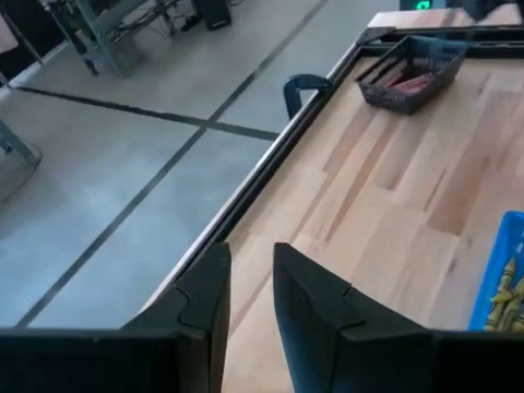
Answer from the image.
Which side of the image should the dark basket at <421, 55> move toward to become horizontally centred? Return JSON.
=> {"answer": "left"}
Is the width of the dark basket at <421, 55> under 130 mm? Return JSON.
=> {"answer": false}
